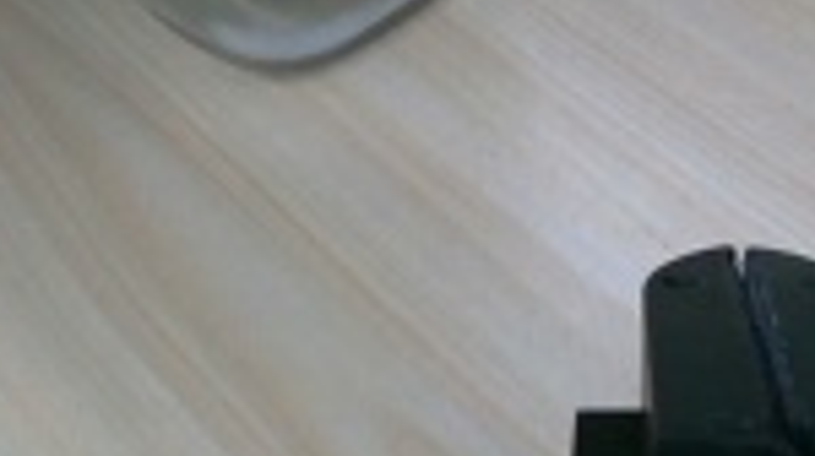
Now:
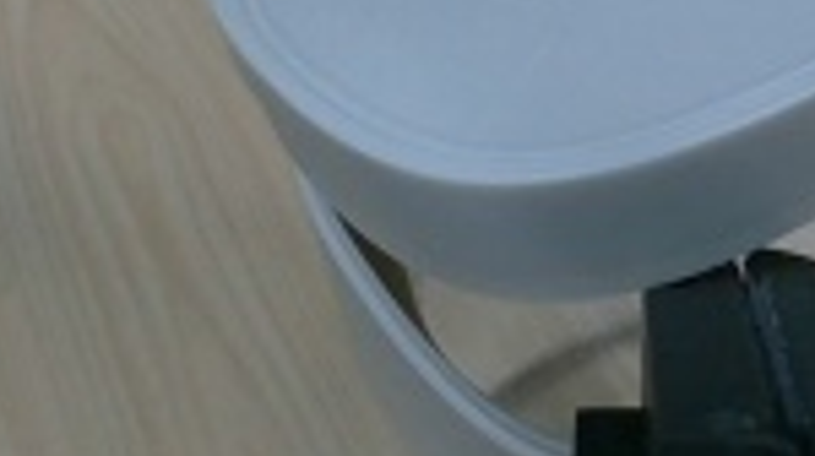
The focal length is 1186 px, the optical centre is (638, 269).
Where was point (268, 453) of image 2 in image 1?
out of view
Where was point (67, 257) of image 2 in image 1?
out of view
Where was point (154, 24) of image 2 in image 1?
out of view
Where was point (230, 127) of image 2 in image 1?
out of view
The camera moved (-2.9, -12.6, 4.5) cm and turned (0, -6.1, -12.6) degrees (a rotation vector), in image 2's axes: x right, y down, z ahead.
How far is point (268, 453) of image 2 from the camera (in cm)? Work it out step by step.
Same point in image 1: out of view, so can't triangulate
Depth ≈ 22.4 cm
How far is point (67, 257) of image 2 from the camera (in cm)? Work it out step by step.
Same point in image 1: out of view, so can't triangulate
Depth ≈ 24.8 cm
